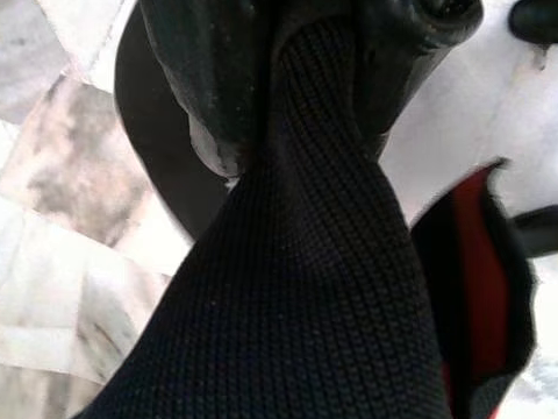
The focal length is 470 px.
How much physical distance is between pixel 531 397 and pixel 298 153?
0.835 m

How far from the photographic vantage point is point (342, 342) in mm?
57

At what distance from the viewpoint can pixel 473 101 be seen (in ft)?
2.235

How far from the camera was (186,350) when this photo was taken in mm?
61

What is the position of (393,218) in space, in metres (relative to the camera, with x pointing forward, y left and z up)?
(0.059, -0.014, -0.001)

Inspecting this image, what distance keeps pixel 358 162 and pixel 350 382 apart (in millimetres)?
26

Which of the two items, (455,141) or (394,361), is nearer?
(394,361)

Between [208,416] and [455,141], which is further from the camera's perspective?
[455,141]

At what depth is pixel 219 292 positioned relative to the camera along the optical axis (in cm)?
6.3

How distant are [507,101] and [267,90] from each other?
0.727 m

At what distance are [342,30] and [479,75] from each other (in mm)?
708

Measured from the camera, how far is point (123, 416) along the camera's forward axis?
62 millimetres

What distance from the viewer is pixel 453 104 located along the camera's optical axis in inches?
26.55

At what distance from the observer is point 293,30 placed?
5.9 centimetres

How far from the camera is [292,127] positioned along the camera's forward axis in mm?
59

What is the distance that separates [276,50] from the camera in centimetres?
6.0

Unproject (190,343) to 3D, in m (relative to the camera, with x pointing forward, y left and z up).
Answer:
(0.062, 0.011, -0.017)

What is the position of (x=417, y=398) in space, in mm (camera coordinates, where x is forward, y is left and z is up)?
(58, -17, -22)
